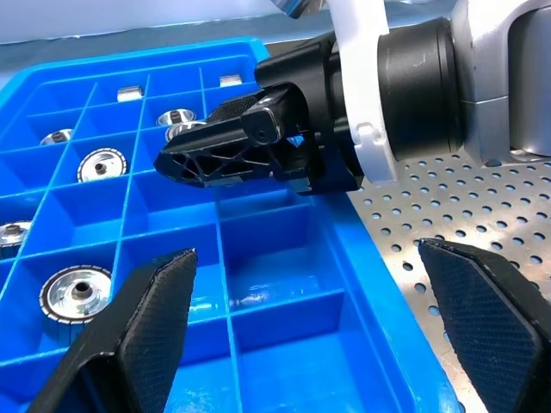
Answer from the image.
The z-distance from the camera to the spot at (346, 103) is 12 centimeters.
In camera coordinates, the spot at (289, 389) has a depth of 15 centimeters.
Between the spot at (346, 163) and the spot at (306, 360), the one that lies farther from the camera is the spot at (306, 360).
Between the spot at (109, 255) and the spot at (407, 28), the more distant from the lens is the spot at (109, 255).
